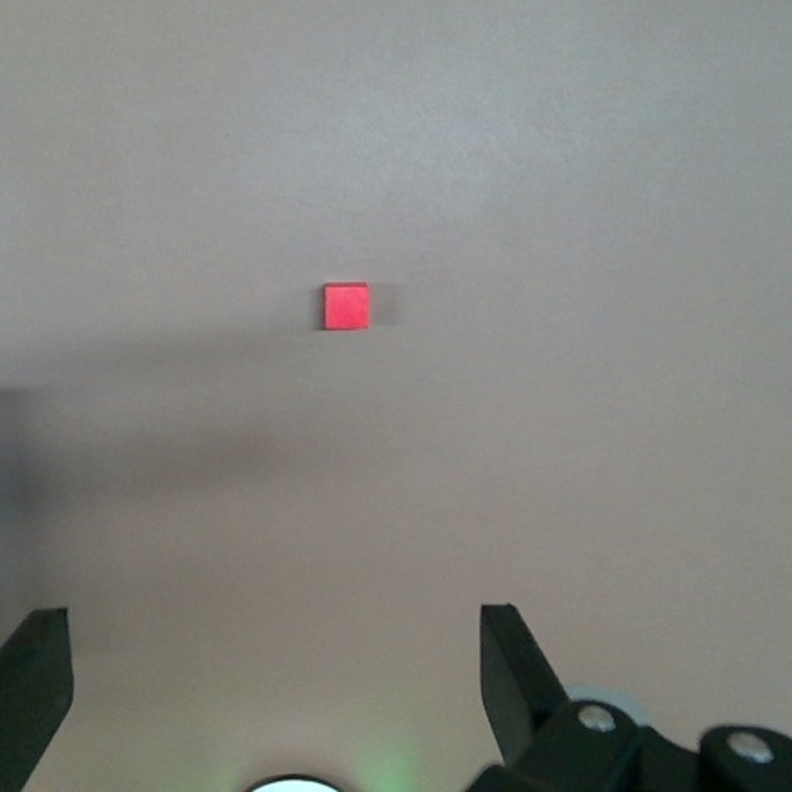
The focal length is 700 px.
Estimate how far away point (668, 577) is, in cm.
64.9
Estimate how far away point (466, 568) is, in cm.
64.6
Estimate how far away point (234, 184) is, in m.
0.58
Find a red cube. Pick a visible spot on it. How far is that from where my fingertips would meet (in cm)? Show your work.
Where the fingertips would meet: pixel (276, 617), depth ≈ 16.4 cm
Red cube: pixel (349, 306), depth ≈ 56.6 cm
Forward = object depth − fingertip depth = 56.6 − 16.4 = 40.2 cm
Right of the fingertips ≈ 3.3 cm
Down from the fingertips ≈ -10.7 cm
Total distance = √(forward² + right² + down²) = √(40.2² + 3.3² + (-10.7)²) = 41.7 cm
